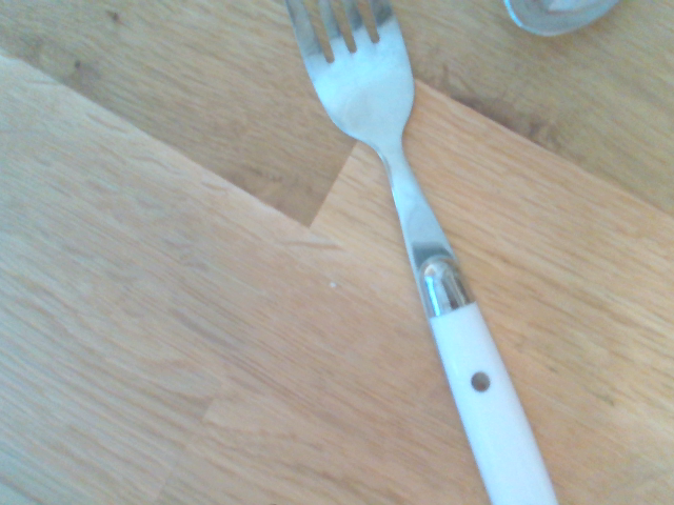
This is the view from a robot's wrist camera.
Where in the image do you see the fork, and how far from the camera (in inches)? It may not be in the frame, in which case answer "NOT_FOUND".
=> [405, 210], 7 in
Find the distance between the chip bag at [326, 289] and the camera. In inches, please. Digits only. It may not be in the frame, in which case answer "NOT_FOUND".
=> NOT_FOUND
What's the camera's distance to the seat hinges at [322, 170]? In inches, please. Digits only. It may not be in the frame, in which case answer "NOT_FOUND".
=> NOT_FOUND
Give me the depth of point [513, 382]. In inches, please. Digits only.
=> 7
